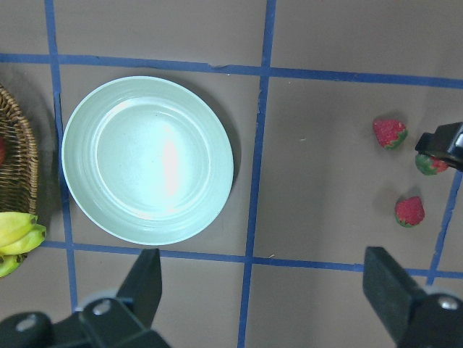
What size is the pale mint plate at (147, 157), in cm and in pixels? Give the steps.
True size ≈ 19.3 cm
Edges: (62, 160), (232, 160)
Apparent size = 232 - 62 = 170 px
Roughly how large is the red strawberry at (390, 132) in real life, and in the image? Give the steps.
True size ≈ 3.1 cm
Edges: (390, 119), (390, 148)
Apparent size = 148 - 119 = 29 px
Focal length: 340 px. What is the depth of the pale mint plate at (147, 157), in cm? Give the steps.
Depth = focal length * true size / apparent size = 340 * 19.3 / 170 = 38.6 cm
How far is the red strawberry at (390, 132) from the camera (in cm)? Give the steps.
Depth = focal length * true size / apparent size = 340 * 3.1 / 29 = 36.3 cm
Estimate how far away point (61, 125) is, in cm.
40.0
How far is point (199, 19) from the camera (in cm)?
36.1
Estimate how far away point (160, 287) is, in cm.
14.4
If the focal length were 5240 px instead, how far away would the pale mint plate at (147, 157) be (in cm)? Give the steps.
Depth = focal length * true size / apparent size = 5240 * 19.3 / 170 = 594.9 cm
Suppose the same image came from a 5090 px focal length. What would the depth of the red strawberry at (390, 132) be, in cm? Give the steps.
Depth = focal length * true size / apparent size = 5090 * 3.1 / 29 = 544.1 cm
